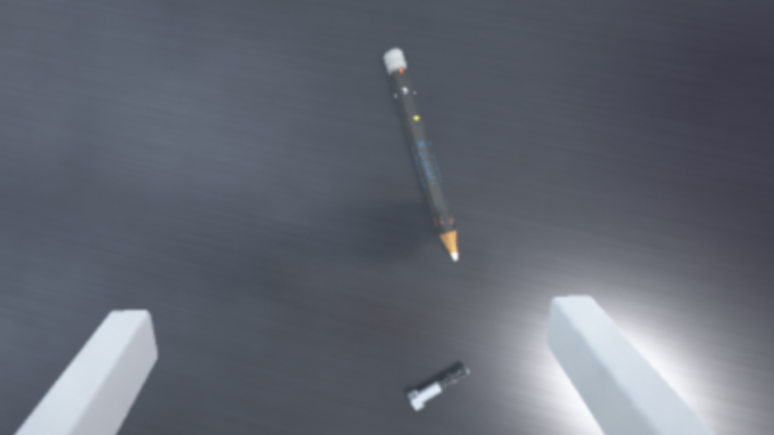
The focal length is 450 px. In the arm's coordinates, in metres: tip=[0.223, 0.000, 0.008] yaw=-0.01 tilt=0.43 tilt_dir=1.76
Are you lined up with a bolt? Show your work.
Bolt: pixel (435, 388)
Where the gripper would land: (364, 286)
Offset right in the picture ≈ 0.028 m
Offset up in the picture ≈ -0.040 m
Picture right, in the arm's axes = (cos(yaw), sin(yaw)) = (cos(-0.01), sin(-0.01)) = (1.000, -0.010)
Picture up, in the arm's axes = (-sin(yaw), cos(yaw)) = (0.010, 1.000)
Move = offset right · picture right + offset up · picture up = 0.028 · (1.000, -0.010) + (-0.040) · (0.010, 1.000) = (0.028, -0.040) m
Goal = tip + move = (0.223, 0.000) + (0.028, -0.040) = (0.251, -0.040) m
Length of the move = √(0.028² + (-0.040)²) = 0.049 m
Lined up (within 0.02 m)? 0.049 ≥ 0.02, so no
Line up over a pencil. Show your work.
Pencil: pixel (422, 150)
Where the gripper would land: (364, 286)
Offset right in the picture ≈ 0.027 m
Offset up in the picture ≈ 0.058 m
Picture right, in the arm's axes = (cos(yaw), sin(yaw)) = (cos(-0.01), sin(-0.01)) = (1.000, -0.010)
Picture up, in the arm's axes = (-sin(yaw), cos(yaw)) = (0.010, 1.000)
Move = offset right · picture right + offset up · picture up = 0.027 · (1.000, -0.010) + 0.058 · (0.010, 1.000) = (0.028, 0.058) m
Goal = tip + move = (0.223, 0.000) + (0.028, 0.058) = (0.251, 0.058) m
Length of the move = √(0.028² + 0.058²) = 0.064 m
Lined up to begin with (within 0.02 m)? 0.064 ≥ 0.02, so no
